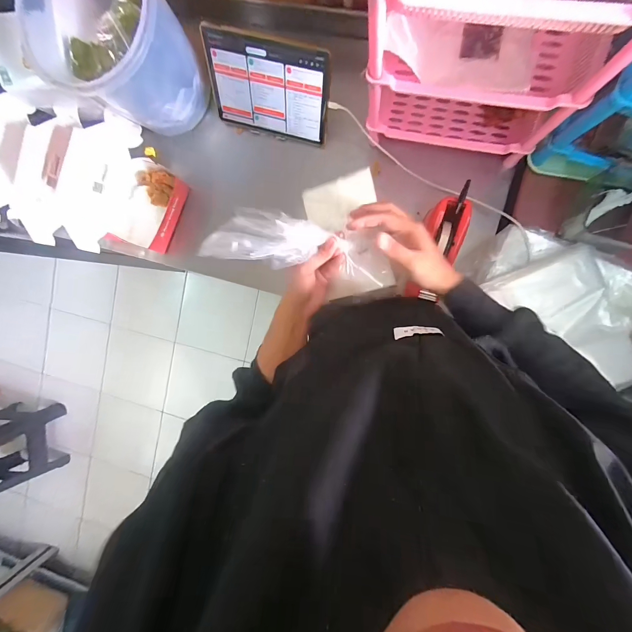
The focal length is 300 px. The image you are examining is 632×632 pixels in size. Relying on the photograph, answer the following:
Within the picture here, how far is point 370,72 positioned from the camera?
0.43m

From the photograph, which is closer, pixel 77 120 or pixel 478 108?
pixel 478 108

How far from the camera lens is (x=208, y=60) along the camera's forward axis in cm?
59.2

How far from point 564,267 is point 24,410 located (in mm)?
2664

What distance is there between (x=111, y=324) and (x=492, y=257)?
187.9 centimetres

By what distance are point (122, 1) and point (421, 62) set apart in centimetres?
60.0

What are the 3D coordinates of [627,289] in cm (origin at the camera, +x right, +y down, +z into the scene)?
(55.0, -4.7, 52.6)

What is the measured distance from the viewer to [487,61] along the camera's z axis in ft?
1.48

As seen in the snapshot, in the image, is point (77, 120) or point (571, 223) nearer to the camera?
point (571, 223)

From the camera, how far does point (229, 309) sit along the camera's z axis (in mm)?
1795

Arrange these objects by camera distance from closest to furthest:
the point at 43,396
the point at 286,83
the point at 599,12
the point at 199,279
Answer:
the point at 599,12, the point at 286,83, the point at 199,279, the point at 43,396

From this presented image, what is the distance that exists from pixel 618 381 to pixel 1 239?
136.0cm

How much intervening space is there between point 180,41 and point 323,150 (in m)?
0.33

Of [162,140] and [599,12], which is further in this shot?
[162,140]

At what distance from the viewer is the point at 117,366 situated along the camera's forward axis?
1.74 meters

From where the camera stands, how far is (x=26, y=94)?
2.095 feet

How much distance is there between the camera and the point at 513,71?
44.4 centimetres

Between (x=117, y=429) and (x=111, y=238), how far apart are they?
5.155 feet

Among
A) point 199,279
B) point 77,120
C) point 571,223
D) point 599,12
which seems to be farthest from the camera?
point 199,279

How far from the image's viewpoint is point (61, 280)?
5.670 ft

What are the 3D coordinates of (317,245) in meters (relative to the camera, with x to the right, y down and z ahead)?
(0.002, -0.091, 0.388)

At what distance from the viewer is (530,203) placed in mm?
571

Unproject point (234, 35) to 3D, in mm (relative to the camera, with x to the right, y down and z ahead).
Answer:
(-150, -516, 548)
